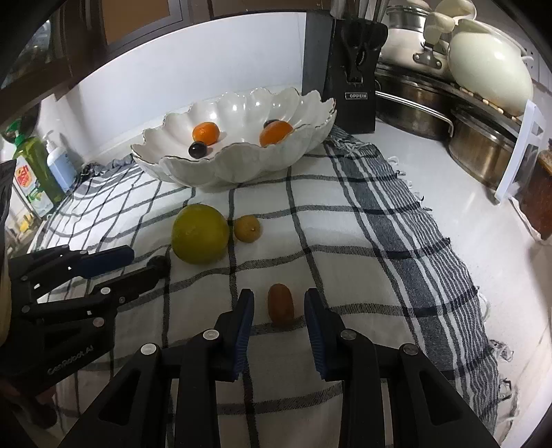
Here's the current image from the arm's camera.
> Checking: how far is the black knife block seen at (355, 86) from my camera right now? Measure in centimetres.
25.5 centimetres
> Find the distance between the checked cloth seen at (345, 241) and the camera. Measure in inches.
6.7 inches
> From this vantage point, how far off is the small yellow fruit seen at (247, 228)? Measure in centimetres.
17.2 centimetres
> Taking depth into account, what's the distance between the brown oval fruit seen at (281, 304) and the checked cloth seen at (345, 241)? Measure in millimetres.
77 millimetres
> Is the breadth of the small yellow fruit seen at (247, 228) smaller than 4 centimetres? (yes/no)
Yes
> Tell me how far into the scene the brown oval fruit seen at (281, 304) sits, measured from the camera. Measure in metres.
0.131 metres
